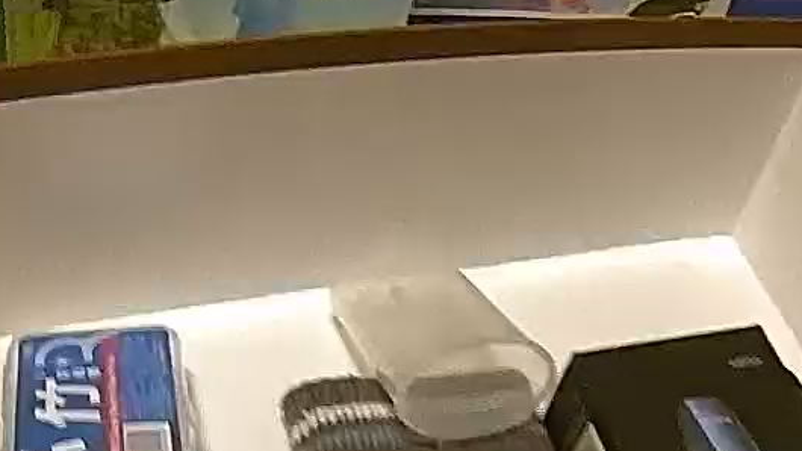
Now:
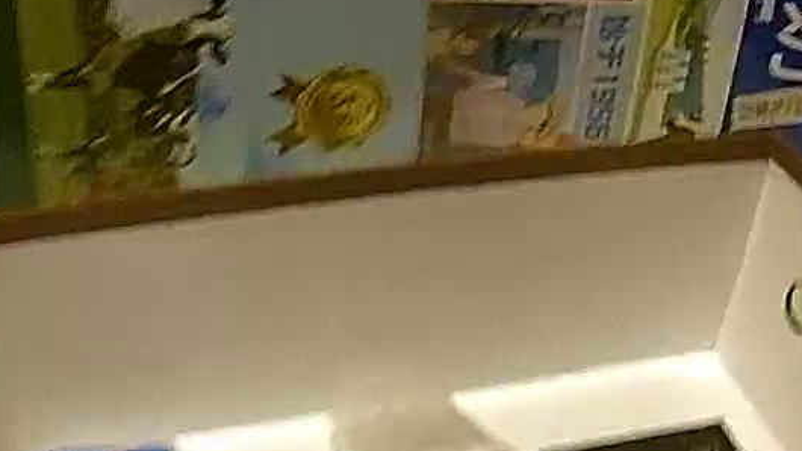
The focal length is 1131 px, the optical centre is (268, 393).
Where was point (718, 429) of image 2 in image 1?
[758, 333]
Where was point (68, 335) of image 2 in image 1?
[52, 203]
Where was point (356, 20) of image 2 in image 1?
out of view
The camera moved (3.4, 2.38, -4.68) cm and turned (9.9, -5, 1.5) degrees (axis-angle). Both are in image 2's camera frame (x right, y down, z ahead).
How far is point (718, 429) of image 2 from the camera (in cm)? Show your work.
Match in image 1: (758, 333)
Lens distortion: too large to triangulate
Depth ≈ 39.5 cm
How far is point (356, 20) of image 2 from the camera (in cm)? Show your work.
Match in image 1: out of view, so can't triangulate
Depth ≈ 48.1 cm
